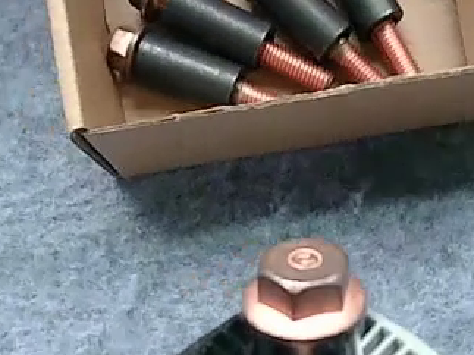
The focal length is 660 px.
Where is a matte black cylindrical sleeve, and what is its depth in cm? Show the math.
Position in the image: (228, 30)
Edge pixels: (168, 1), (261, 47)
Span in the image = sqrt((261 - 168)^2 + (47 - 1)^2) = 104 px
Real span ≈ 3.4 cm
Depth = focal length * real span / span in the image = 660 * 3.4 / 104 = 21.6 cm
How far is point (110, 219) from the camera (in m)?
0.227
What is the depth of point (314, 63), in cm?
23.1
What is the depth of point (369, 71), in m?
0.229
